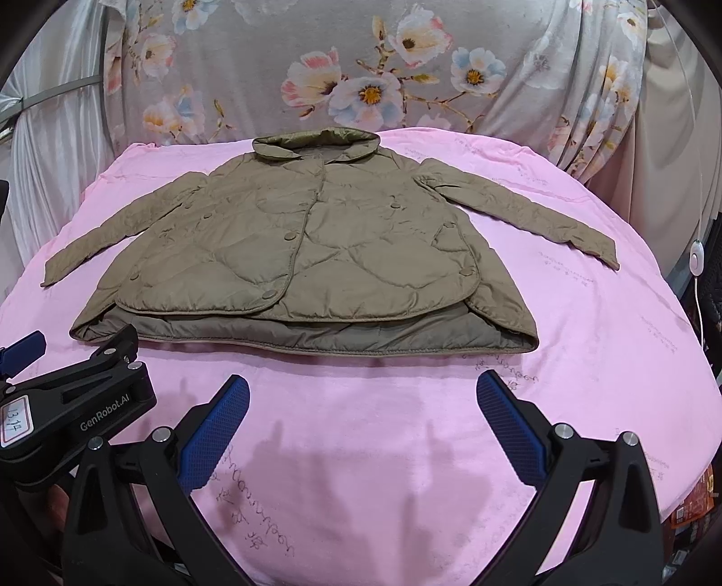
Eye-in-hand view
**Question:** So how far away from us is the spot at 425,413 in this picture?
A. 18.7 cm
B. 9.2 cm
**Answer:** A.

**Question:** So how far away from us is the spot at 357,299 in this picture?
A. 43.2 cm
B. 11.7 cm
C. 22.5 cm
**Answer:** C.

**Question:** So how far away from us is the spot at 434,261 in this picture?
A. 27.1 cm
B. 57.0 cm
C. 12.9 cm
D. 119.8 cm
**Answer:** A.

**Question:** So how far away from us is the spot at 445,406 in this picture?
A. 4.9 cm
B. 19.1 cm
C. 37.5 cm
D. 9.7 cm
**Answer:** B.

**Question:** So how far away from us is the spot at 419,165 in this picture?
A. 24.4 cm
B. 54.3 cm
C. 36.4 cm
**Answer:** B.

